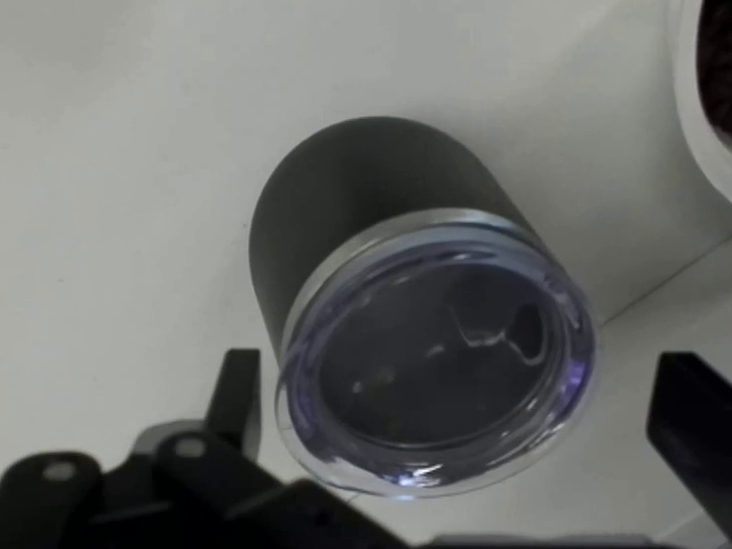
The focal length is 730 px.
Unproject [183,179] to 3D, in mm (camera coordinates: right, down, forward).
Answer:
(-69, -36, 270)

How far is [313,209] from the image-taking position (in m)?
0.206

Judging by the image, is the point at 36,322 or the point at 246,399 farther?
the point at 36,322

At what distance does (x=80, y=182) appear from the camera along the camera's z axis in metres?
0.262

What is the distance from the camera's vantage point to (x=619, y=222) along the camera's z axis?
31.6 cm

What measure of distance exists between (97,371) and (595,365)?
201mm

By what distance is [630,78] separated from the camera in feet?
0.947

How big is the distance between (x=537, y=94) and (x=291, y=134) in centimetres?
9.5

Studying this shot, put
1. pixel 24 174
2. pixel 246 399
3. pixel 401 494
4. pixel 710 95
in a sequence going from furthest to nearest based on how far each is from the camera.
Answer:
pixel 710 95 → pixel 24 174 → pixel 401 494 → pixel 246 399

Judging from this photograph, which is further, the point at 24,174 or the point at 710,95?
the point at 710,95

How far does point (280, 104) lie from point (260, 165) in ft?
0.078

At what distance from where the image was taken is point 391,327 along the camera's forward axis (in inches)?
7.06

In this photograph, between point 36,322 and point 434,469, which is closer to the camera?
point 434,469

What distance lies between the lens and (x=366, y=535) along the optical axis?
8.8 centimetres

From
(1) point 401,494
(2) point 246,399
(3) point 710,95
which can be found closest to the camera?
(2) point 246,399

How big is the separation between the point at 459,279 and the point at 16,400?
0.213 meters

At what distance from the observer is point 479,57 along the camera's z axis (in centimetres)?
27.3

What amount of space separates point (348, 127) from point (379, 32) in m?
0.035

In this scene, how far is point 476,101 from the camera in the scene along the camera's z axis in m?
0.280

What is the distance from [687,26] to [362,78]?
10.6 cm

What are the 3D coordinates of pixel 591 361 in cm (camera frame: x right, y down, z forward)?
(5.8, 2.3, 19.3)

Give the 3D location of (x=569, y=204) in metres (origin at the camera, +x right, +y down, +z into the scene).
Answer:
(0.083, -0.029, 0.307)

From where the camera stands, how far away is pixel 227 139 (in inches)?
10.49
